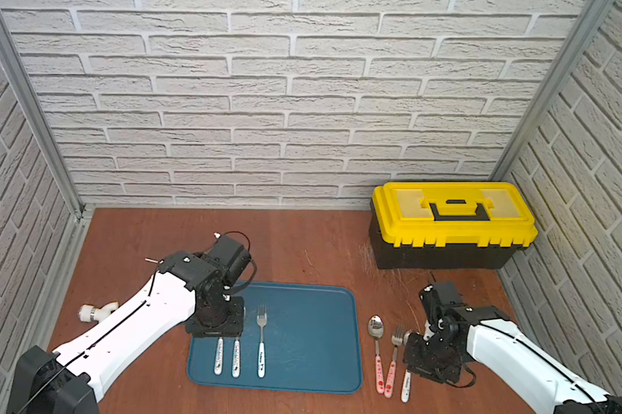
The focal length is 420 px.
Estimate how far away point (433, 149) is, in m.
1.117
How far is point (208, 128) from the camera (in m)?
1.064
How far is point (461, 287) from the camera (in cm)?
106.0
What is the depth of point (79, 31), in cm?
88.0
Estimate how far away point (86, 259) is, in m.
1.118
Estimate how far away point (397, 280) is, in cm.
107.8
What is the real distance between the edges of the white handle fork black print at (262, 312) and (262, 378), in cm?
15.9
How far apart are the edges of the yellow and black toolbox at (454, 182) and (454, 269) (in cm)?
23.5
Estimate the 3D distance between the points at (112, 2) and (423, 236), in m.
0.822
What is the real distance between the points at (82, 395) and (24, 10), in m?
0.817
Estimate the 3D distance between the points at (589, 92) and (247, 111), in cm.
72.4
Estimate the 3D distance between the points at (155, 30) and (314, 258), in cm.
65.0
